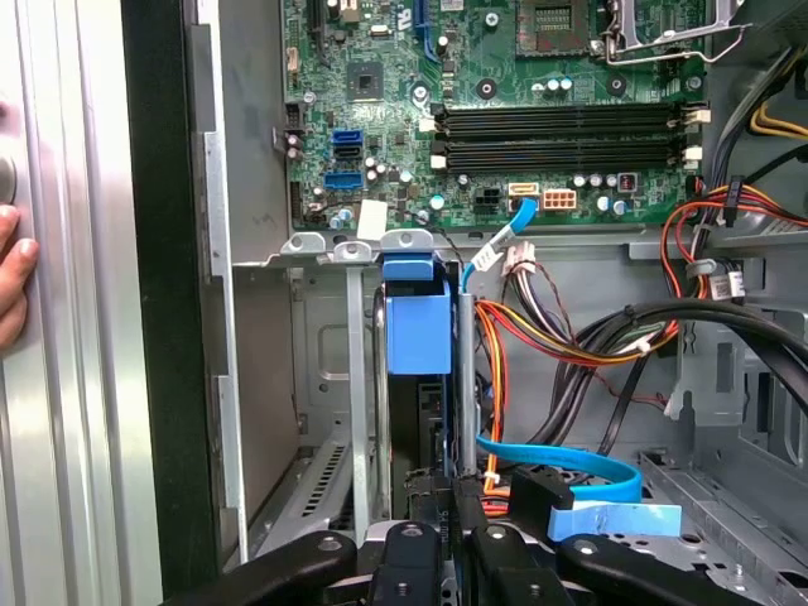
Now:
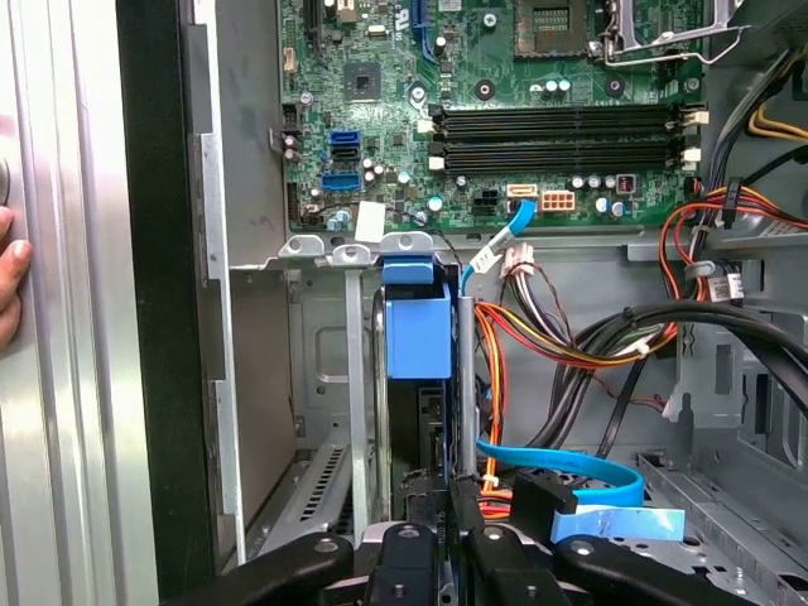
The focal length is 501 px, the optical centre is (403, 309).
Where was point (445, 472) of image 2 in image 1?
[445, 469]
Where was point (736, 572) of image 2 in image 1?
[736, 569]
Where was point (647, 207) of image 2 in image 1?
[648, 206]
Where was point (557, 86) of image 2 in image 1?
[559, 85]
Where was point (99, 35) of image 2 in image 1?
[104, 36]
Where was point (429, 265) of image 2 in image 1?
[429, 262]
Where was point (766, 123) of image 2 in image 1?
[768, 121]
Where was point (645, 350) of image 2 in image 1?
[646, 348]
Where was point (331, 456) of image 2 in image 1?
[333, 453]
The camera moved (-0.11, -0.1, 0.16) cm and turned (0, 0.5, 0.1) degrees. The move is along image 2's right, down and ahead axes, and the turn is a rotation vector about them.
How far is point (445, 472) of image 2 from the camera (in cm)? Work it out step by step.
In image 1: (445, 469)
Lens distortion: small
With the camera's turn undone = (445, 469) rotated by (0, -0.5, -0.1) degrees = (441, 469)
Parallax in x = 441 − 445 = -4 px, too small to triangulate
Depth by eye ≈ 17.3 cm
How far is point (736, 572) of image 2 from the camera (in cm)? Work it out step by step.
In image 1: (736, 569)
Lens distortion: small
With the camera's turn undone = (736, 569) rotated by (0, -0.5, -0.1) degrees = (730, 567)
Parallax in x = 730 − 736 = -6 px, too small to triangulate
Depth by eye ≈ 20.3 cm
